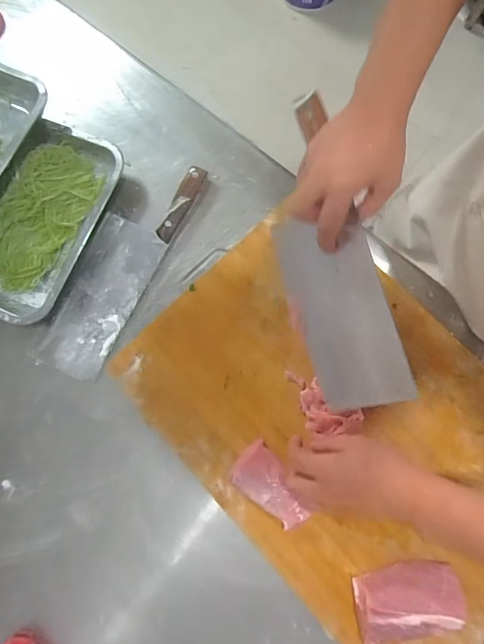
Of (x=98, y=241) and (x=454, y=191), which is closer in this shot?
(x=454, y=191)

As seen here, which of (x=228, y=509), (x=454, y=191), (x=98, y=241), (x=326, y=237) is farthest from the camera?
(x=98, y=241)

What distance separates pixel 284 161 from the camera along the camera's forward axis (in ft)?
5.188

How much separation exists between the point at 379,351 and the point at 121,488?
40.2 cm

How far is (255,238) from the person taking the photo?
58.7 centimetres

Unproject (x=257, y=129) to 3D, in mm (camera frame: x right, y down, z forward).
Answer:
(65, -787, 1562)

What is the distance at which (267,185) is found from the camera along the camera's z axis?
61.9 centimetres

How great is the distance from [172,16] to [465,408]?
170.3 centimetres

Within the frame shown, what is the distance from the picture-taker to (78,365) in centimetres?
61.7

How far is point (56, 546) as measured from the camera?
0.608 m

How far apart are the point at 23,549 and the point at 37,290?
13.53 inches

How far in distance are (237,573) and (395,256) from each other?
1.583 ft

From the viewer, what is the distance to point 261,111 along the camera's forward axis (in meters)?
1.559

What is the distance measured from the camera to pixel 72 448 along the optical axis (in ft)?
2.033

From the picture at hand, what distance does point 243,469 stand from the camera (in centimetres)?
54.6

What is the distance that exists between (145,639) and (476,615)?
40.6 cm

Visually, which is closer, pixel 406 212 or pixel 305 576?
pixel 305 576

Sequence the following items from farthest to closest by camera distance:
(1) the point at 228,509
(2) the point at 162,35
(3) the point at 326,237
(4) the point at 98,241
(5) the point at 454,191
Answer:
(2) the point at 162,35, (4) the point at 98,241, (1) the point at 228,509, (5) the point at 454,191, (3) the point at 326,237

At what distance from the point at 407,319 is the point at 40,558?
1.908ft

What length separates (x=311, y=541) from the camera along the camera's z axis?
0.546m

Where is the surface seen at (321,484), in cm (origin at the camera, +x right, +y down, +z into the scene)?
(8.5, 16.3, 44.6)

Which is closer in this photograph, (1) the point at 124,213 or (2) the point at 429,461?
(2) the point at 429,461

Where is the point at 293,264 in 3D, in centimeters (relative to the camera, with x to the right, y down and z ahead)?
(6.3, -7.1, 48.1)
